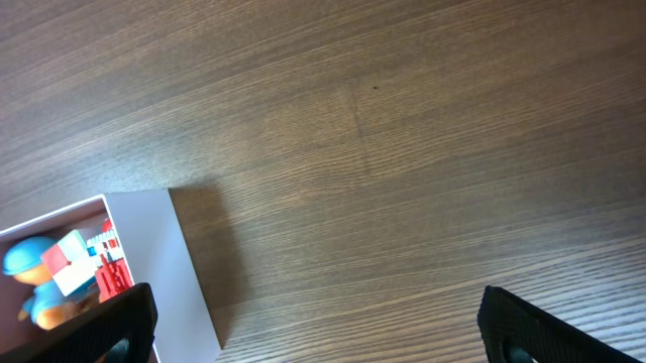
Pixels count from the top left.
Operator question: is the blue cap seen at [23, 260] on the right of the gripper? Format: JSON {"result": false}
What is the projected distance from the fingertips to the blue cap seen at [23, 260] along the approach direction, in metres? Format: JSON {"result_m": 0.192}
